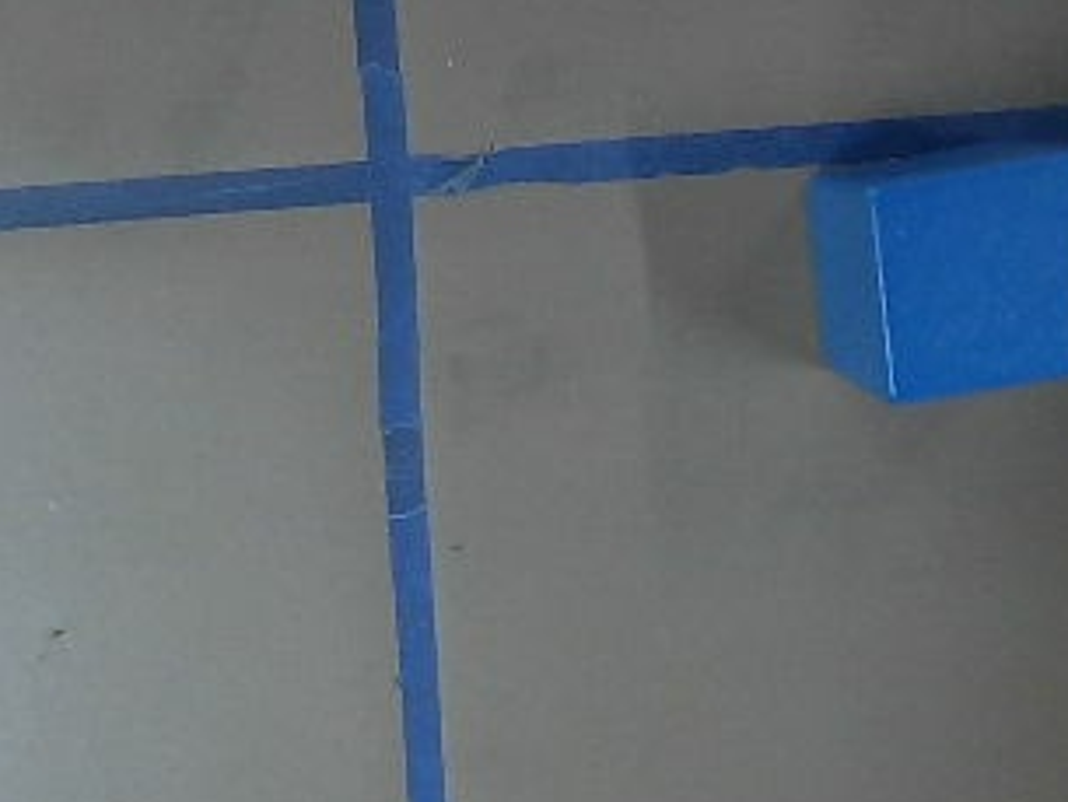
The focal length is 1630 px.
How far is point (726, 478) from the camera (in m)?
0.411
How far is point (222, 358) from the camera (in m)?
0.405
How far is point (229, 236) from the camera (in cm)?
39.7
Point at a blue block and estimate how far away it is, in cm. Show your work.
Location: (954, 260)
Edge pixels: (948, 150), (971, 391)
Size in the image = sqrt((971 - 948)**2 + (391 - 150)**2) = 242 px
Physical size ~ 5.3 cm
Distance = focal length * physical size / size in the image = 1630 * 5.3 / 242 = 35.7 cm
